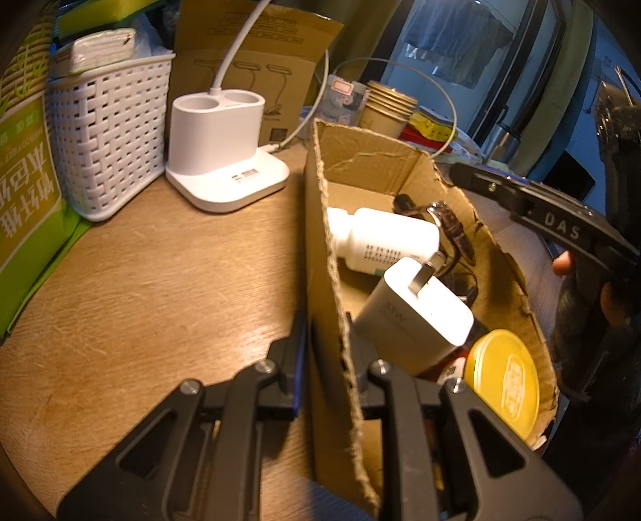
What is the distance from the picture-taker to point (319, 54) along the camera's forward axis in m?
0.197

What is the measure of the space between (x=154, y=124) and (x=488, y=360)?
26.4 cm

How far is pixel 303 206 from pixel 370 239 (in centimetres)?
9.2

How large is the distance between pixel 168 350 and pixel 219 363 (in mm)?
29

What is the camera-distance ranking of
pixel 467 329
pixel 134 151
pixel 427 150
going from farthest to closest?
1. pixel 427 150
2. pixel 134 151
3. pixel 467 329

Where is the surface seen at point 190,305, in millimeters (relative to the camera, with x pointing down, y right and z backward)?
(27, -74, -127)

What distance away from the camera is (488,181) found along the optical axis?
0.415ft

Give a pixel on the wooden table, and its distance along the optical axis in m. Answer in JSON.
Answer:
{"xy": [160, 281], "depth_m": 0.130}

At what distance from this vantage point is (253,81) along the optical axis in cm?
20.2

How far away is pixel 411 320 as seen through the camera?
0.319ft

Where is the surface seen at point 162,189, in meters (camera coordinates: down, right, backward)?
(-0.061, -0.137, -0.180)

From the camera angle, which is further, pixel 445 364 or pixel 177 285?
pixel 177 285

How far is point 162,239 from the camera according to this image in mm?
149

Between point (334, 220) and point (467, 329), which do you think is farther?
point (334, 220)

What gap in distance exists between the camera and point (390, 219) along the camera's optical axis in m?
0.147

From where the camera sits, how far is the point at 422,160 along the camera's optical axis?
0.230 metres

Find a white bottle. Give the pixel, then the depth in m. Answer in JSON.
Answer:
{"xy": [385, 241], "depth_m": 0.141}

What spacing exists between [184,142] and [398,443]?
0.220m

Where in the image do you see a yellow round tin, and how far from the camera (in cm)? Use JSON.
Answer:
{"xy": [503, 379], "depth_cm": 7.1}

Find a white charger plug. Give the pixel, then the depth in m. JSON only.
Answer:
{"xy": [417, 317], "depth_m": 0.095}

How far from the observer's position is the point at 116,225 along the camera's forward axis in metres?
0.141

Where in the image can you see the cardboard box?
(321, 249)

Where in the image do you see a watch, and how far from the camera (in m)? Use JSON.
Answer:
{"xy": [451, 225], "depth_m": 0.145}
